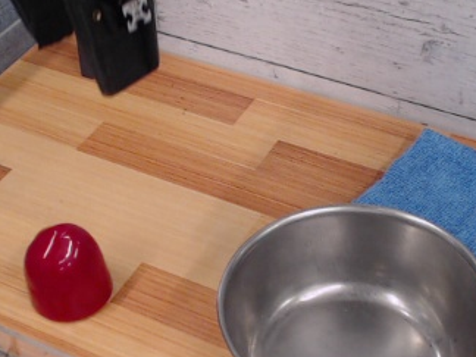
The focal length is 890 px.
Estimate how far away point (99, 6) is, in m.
0.318
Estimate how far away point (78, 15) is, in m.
0.322
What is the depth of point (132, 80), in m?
0.357
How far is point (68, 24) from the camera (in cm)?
39.1
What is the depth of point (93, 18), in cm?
31.8
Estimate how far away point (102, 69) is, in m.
0.340
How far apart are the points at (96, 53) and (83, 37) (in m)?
0.008
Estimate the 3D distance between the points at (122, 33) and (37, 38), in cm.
6.1
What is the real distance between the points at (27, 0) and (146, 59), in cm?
6.1
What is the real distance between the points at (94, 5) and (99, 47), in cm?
1.8
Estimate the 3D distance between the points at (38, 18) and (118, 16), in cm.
7.5
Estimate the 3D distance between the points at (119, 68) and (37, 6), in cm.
5.7
